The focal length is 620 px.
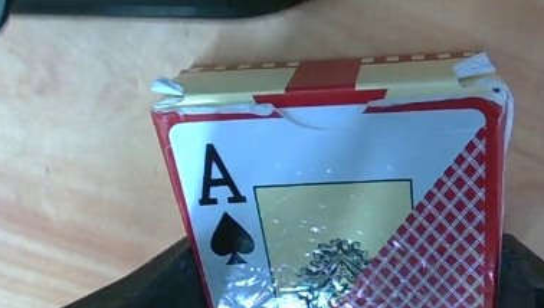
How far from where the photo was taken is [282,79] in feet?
0.40

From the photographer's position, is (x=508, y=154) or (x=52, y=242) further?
(x=52, y=242)

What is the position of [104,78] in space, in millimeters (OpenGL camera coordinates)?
(-36, 17, -145)

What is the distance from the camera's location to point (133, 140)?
15.1 cm

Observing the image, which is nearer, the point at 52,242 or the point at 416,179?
the point at 416,179

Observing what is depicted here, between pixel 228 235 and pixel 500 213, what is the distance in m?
0.06

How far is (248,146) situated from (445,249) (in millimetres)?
44

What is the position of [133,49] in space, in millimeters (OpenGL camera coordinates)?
(-29, 22, -140)

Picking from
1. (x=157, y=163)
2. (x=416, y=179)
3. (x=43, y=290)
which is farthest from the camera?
(x=43, y=290)

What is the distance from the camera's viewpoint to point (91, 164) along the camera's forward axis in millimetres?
156

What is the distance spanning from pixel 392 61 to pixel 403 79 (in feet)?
0.04

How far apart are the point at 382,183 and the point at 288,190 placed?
1.8cm

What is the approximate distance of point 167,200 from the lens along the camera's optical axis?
0.515ft

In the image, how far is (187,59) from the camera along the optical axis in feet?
0.45

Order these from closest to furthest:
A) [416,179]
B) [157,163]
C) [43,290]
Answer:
[416,179], [157,163], [43,290]

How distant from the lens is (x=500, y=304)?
0.12 meters

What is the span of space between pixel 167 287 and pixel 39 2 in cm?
5.5

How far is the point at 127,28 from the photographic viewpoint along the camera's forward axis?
13.8 cm

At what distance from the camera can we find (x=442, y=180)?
0.12 m

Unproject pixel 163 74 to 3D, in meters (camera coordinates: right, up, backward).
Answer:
(-0.023, 0.017, -0.141)

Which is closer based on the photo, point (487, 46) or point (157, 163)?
point (487, 46)

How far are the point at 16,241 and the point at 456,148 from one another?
11.9cm

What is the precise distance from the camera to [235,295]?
0.445 ft
